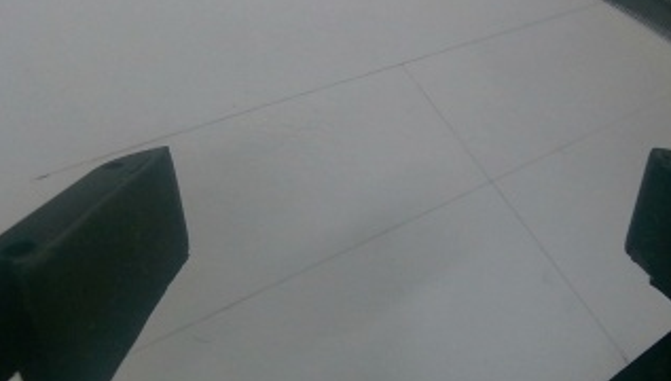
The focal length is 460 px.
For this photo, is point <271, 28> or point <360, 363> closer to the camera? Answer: Point <360, 363>.
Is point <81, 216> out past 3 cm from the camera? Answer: Yep.
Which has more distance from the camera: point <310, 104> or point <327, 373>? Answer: Point <310, 104>.
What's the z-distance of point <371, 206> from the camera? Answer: 22.5 cm.
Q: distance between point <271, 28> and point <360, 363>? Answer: 19.9 cm.
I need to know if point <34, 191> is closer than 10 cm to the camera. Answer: Nope.
